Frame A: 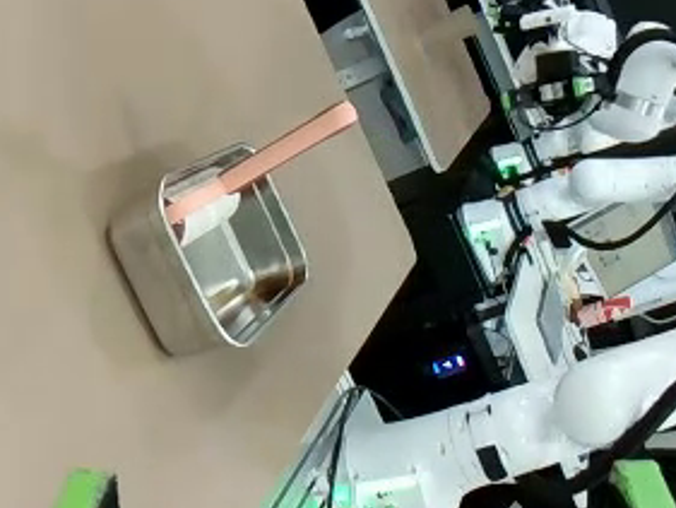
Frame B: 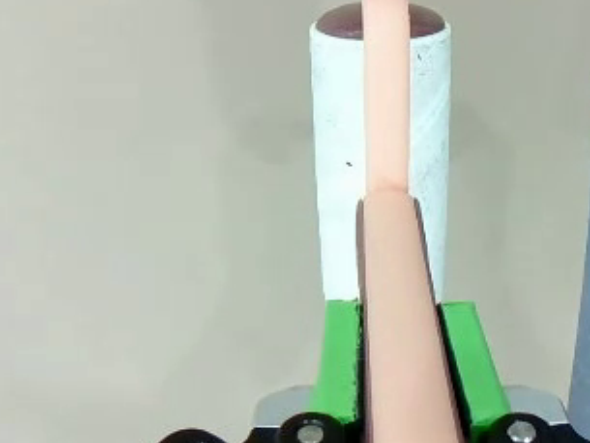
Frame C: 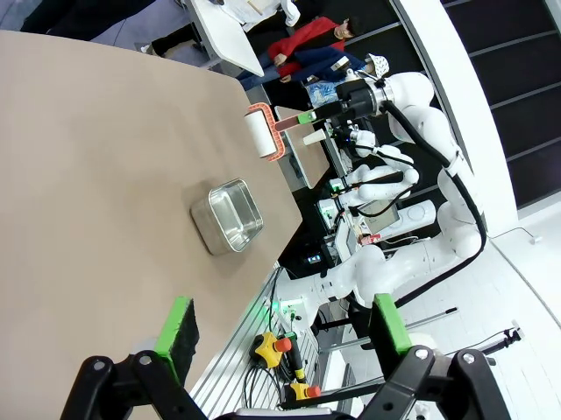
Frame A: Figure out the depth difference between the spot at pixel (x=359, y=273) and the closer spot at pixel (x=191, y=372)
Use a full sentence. The spot at pixel (x=359, y=273) is farther from the camera than the spot at pixel (x=191, y=372) by 36.9 cm.
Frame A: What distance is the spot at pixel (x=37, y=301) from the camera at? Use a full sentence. Along the camera's viewing axis, the spot at pixel (x=37, y=301) is 49.3 cm out.
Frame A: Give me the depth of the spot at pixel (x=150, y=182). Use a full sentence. The depth of the spot at pixel (x=150, y=182) is 65.7 cm.
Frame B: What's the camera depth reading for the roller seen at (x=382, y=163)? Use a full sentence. The distance from the camera to the roller seen at (x=382, y=163) is 18.5 cm.
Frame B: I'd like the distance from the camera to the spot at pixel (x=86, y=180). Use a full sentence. Along the camera's viewing axis, the spot at pixel (x=86, y=180) is 36.8 cm out.
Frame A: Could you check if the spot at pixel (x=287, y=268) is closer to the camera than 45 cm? No
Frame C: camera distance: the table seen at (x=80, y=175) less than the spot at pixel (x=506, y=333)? Yes
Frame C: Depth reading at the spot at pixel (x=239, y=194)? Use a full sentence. Along the camera's viewing axis, the spot at pixel (x=239, y=194) is 71.5 cm out.
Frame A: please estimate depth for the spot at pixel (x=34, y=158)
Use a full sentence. Along the camera's viewing axis, the spot at pixel (x=34, y=158) is 53.5 cm out.
